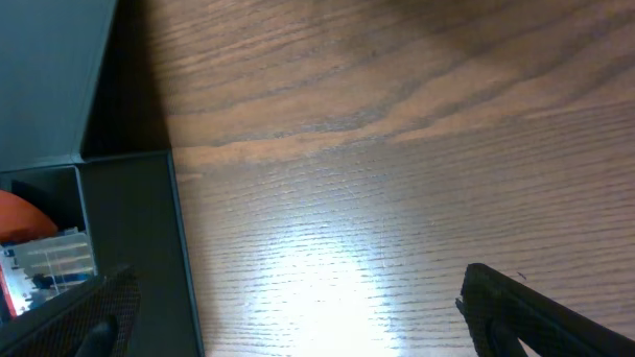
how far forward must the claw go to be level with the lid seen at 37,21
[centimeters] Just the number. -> 19.5
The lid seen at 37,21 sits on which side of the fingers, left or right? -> left
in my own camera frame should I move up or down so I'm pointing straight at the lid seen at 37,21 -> up
